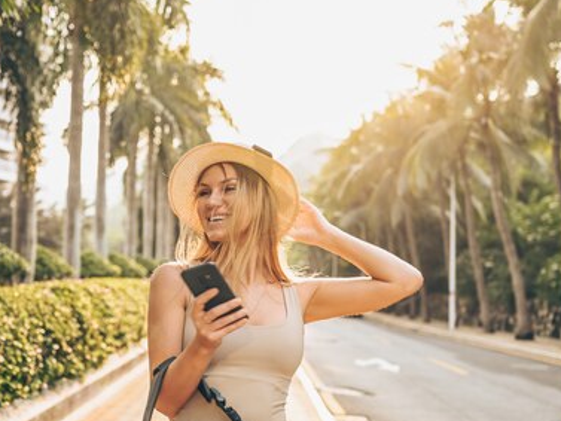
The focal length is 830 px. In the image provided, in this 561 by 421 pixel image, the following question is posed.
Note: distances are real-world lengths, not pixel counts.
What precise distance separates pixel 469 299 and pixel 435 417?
37881 mm

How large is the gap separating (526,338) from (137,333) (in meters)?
18.2

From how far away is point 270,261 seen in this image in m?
2.64

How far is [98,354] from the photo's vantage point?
12368mm

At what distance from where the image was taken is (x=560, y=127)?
29597 millimetres

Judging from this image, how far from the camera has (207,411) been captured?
2358 mm

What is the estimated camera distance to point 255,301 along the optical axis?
249cm

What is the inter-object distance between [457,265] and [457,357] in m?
27.6

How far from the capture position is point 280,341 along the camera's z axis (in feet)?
7.91

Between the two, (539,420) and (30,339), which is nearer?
(30,339)

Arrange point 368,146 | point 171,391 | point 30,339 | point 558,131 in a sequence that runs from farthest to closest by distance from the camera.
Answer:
point 368,146 > point 558,131 > point 30,339 > point 171,391

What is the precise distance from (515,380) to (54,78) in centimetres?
1152

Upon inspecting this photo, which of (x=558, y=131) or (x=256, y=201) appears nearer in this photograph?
(x=256, y=201)

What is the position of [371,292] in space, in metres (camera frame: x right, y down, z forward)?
(0.31, 0.28, 2.90)

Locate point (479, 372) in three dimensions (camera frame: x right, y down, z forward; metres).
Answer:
(4.19, 3.43, 17.87)

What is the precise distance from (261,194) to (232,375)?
0.60 meters

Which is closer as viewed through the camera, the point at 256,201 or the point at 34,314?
the point at 256,201

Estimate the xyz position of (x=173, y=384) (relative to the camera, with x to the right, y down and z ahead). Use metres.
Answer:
(-0.29, 0.48, 2.27)

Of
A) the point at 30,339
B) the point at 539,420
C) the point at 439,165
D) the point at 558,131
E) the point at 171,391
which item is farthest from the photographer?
the point at 439,165

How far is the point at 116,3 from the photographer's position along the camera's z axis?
592 inches

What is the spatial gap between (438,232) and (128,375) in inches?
1821

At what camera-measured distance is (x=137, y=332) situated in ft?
60.1

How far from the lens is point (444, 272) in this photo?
186 ft
